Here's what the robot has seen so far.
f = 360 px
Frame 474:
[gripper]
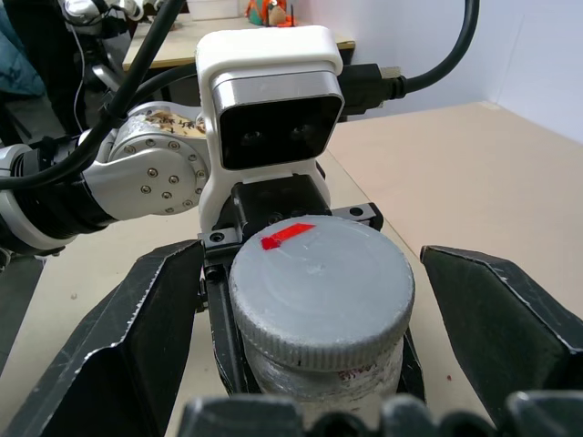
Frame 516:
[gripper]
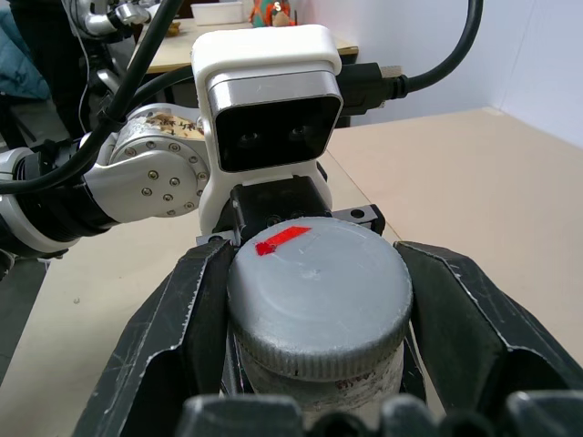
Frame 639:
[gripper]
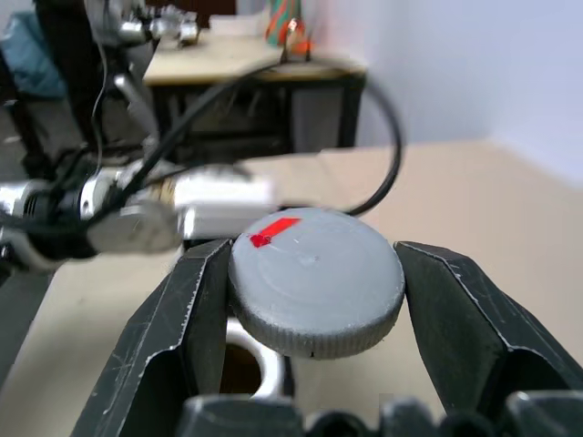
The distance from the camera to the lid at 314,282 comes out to 9.2 cm.
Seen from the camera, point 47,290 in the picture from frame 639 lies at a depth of 38.8 cm.
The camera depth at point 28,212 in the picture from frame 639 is 25.0 cm.
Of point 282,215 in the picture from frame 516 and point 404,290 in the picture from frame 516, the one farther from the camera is point 282,215 in the picture from frame 516.
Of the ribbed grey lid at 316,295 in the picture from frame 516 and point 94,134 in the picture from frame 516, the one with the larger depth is point 94,134 in the picture from frame 516.
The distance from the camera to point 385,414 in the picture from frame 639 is 5.2 cm.
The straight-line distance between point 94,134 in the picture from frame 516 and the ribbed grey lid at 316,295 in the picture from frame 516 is 10.6 cm.
